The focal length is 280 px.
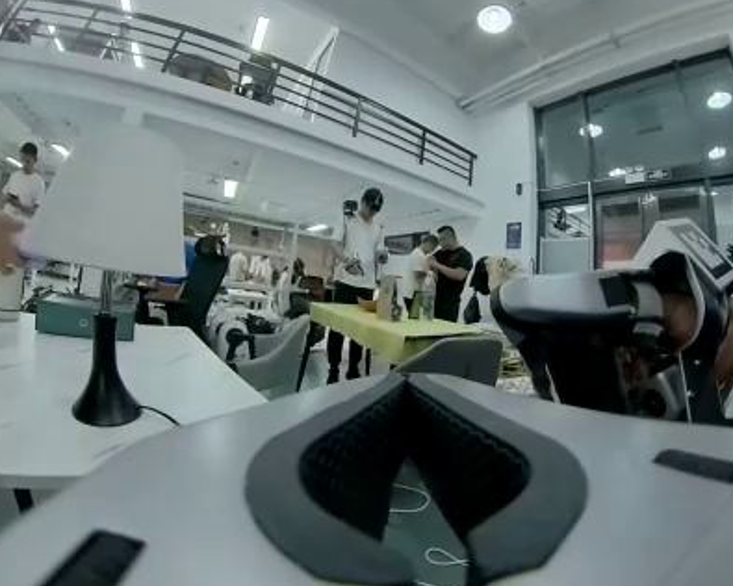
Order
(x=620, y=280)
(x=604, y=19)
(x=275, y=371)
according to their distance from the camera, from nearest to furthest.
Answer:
1. (x=620, y=280)
2. (x=275, y=371)
3. (x=604, y=19)

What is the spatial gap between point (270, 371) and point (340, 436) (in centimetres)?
123.8

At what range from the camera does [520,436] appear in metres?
0.065

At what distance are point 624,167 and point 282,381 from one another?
14.574 feet

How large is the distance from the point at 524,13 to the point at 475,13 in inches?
27.44

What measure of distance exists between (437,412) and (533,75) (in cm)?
494.7

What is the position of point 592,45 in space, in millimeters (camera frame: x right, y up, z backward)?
(3020, 3243, -2107)

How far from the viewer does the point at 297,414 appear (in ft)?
0.277

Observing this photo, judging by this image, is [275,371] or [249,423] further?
[275,371]

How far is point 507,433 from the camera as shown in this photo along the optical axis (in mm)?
68

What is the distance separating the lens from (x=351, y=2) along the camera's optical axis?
8.163ft

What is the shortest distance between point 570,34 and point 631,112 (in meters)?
1.480

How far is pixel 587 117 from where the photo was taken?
283.4cm

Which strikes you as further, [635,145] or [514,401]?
[635,145]

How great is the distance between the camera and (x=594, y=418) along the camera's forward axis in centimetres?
6.4

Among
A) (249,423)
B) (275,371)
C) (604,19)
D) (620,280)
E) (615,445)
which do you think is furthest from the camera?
(604,19)

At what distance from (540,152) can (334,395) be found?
488.3 centimetres

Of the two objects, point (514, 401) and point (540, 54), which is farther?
point (540, 54)

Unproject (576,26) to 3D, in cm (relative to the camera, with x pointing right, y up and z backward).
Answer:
(292.5, 368.2, -217.5)

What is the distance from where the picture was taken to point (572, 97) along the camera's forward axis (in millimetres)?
2935

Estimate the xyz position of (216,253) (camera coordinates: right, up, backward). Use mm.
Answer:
(-1143, 271, -2018)

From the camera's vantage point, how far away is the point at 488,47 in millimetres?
2913

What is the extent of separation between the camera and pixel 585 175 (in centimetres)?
299.5
